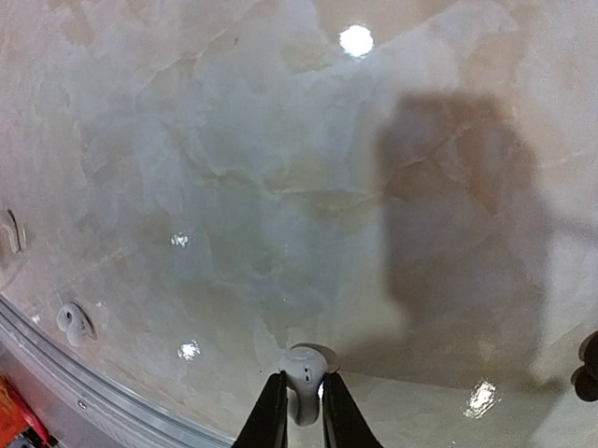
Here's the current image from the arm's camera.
**Does the spot at <291, 60> lie farther from the camera than the spot at <192, 368>?**
no

**How far does the spot at <166, 247> lie from the point of view of this shot? Round it. Tell me briefly.**
Roughly 4 in.

**In three-dimensional space, how far apart are the spot at <213, 274> and the spot at <424, 102>? Round it. Tell me briefly.**
Around 3 in.

